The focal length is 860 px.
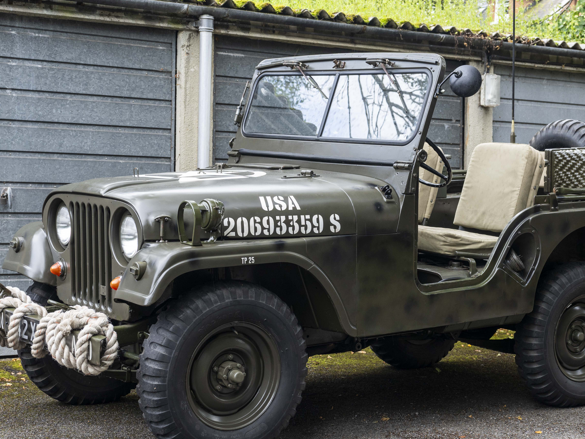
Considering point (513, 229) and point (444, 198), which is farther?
point (444, 198)

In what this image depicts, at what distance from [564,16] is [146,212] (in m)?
11.5

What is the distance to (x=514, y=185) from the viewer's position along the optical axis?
549cm

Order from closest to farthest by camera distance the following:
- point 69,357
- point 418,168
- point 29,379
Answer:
point 69,357
point 418,168
point 29,379

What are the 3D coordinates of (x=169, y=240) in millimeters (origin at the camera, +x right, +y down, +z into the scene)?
(-576, 99, 4081)

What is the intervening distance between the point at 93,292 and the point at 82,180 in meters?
3.02

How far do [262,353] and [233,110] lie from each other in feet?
12.8

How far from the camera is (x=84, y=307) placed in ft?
14.0

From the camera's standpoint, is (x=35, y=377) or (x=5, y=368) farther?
(x=5, y=368)

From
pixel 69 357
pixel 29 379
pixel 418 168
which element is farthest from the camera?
pixel 29 379

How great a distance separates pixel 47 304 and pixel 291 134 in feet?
5.86

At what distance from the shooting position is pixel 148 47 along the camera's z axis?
7495mm

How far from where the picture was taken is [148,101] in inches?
296

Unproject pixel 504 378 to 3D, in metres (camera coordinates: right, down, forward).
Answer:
(1.59, 1.19, 6.40)

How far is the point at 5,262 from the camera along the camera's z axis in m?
5.15

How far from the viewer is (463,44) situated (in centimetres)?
878

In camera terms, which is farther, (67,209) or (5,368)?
(5,368)

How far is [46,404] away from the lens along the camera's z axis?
5473 millimetres

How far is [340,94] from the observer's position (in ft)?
17.3

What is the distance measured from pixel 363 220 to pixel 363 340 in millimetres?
831

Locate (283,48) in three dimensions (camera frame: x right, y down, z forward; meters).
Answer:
(-0.08, -1.58, 8.03)

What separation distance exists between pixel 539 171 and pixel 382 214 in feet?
4.75

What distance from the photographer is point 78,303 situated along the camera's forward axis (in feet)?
15.2
